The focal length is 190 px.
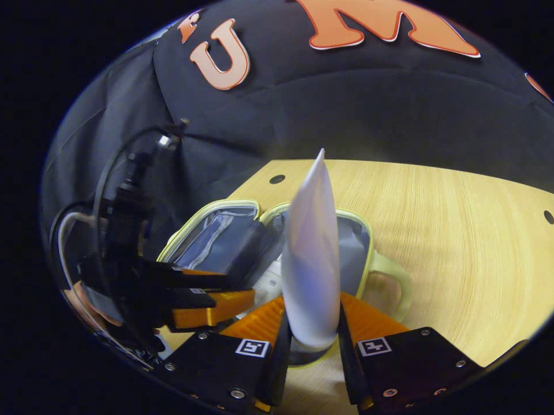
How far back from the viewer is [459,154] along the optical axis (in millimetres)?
262

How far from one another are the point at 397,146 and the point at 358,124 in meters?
0.119

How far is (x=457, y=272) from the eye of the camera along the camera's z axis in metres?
0.166

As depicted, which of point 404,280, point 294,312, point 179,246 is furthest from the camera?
point 179,246

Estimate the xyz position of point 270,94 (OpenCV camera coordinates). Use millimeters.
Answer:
(-34, -355, 428)

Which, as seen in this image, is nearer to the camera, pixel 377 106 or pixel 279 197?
pixel 377 106

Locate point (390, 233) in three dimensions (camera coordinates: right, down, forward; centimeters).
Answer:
(20.4, 5.3, 29.0)

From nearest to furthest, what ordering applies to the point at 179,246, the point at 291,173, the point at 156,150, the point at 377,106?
the point at 377,106, the point at 179,246, the point at 291,173, the point at 156,150

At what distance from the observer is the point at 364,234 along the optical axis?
0.858 feet

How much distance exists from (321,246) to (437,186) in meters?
0.418

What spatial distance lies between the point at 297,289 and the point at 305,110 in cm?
48.1

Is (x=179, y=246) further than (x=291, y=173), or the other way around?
(x=291, y=173)

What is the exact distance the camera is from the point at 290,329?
0.302ft

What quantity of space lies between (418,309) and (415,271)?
74mm

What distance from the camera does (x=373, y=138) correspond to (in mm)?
397

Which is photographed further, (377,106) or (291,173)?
(291,173)

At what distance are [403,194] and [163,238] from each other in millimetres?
1292

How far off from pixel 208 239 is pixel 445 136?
2.079 ft

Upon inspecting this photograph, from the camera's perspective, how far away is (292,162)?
0.666 metres

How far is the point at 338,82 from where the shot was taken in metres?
0.308

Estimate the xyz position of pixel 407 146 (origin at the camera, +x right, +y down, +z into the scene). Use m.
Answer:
(0.313, -0.179, 0.353)

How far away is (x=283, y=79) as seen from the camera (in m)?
0.365

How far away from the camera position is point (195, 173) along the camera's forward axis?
2.902 feet
